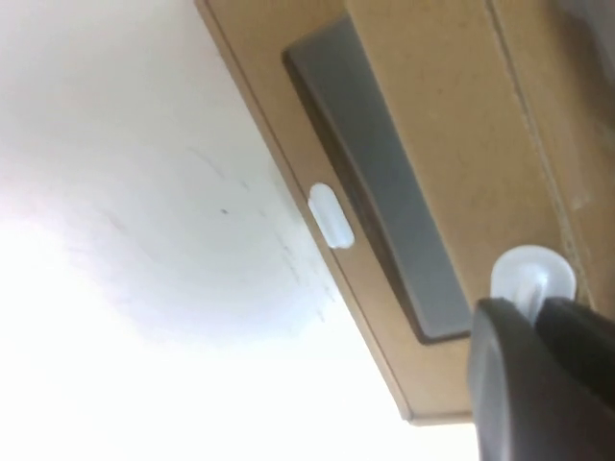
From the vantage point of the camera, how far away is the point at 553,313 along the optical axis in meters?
0.108

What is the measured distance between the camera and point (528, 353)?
0.089 m

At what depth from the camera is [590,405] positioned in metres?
0.072

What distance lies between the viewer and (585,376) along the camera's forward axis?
3.55 inches

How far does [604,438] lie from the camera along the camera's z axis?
0.062 metres
